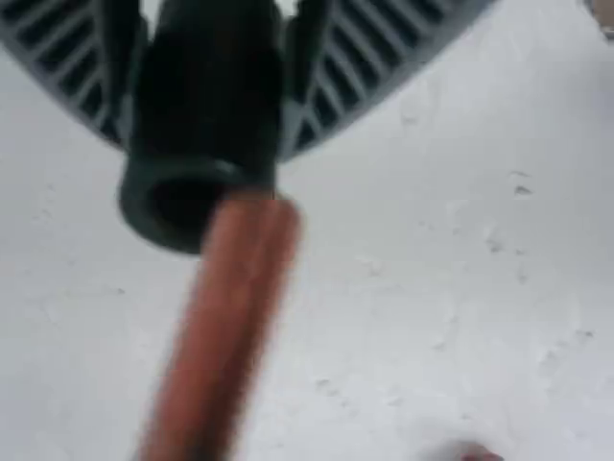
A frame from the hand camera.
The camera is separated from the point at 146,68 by 6.5 cm.
